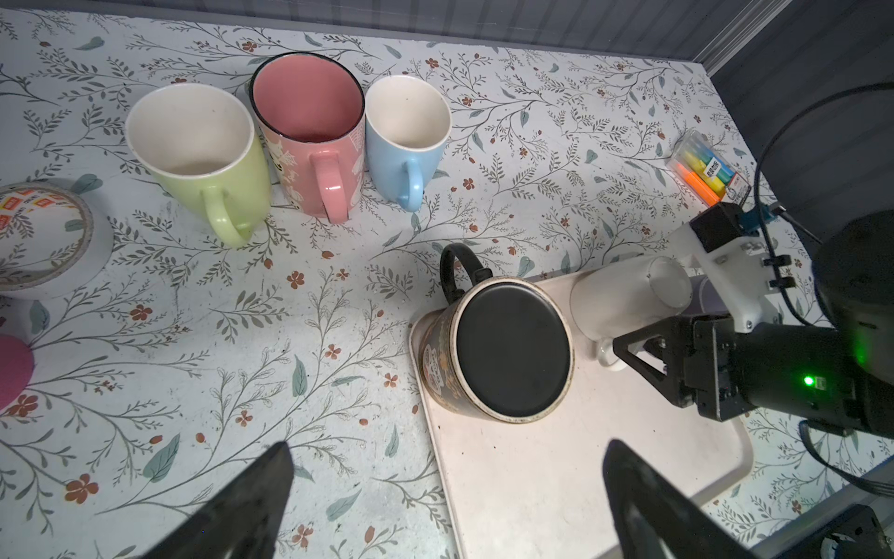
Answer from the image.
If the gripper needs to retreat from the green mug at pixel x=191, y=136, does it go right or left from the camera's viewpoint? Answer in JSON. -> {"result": "right"}
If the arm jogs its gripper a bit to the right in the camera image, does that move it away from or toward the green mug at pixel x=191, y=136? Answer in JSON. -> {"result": "away from"}
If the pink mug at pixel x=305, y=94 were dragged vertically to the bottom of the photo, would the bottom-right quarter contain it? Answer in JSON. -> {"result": "no"}
